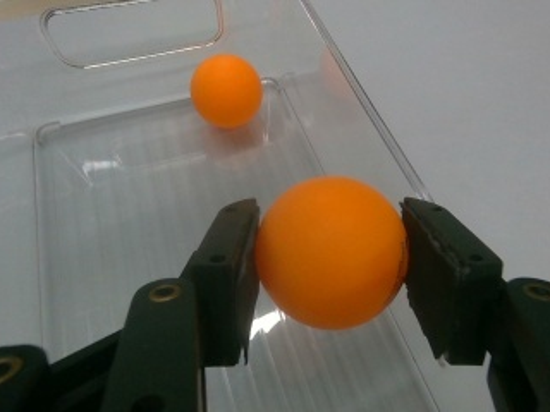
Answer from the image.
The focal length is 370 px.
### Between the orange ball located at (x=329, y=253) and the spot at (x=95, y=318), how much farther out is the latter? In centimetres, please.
9.7

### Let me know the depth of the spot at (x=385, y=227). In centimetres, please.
8.5

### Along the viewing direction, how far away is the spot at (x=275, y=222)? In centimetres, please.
9.0

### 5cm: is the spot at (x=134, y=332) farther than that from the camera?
Yep

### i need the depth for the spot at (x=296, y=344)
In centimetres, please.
17.2

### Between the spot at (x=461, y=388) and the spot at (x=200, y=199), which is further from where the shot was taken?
spot at (x=200, y=199)

